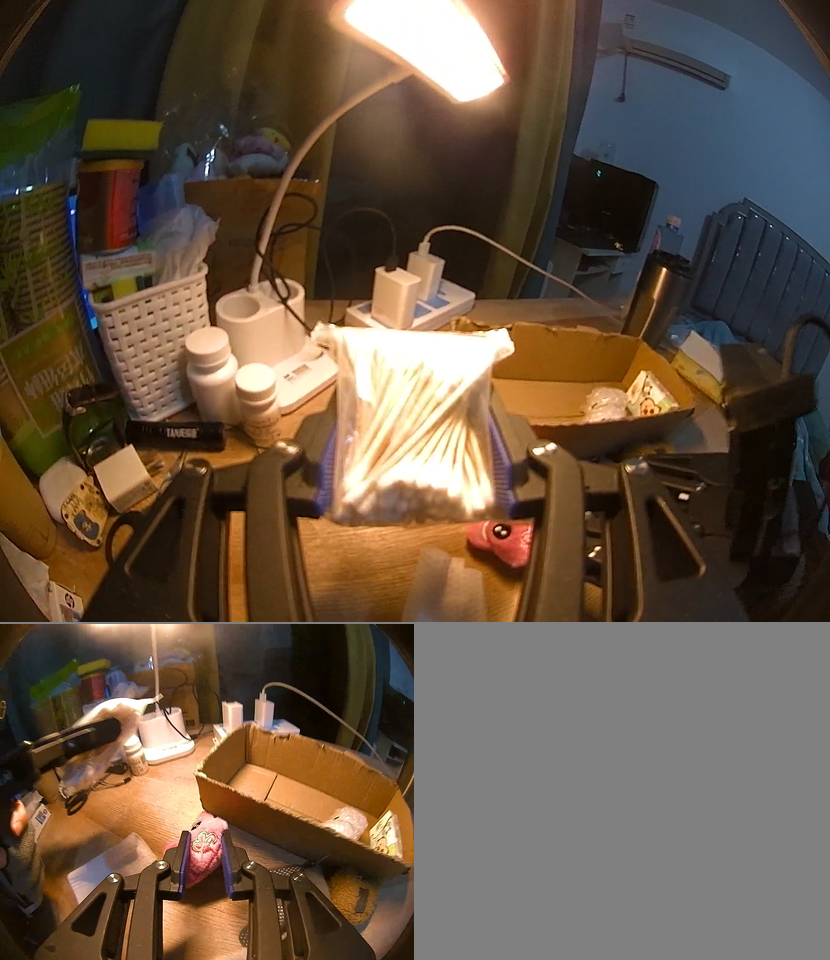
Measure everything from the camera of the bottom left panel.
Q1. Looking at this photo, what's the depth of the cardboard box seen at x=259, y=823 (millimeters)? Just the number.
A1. 136

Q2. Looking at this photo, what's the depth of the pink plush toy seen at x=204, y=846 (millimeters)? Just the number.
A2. 112

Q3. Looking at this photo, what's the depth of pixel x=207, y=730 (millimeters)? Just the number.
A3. 360

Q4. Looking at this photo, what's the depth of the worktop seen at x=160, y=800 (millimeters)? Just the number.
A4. 216

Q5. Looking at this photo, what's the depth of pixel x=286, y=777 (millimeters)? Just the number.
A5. 214

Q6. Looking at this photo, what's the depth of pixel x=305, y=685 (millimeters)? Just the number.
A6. 480

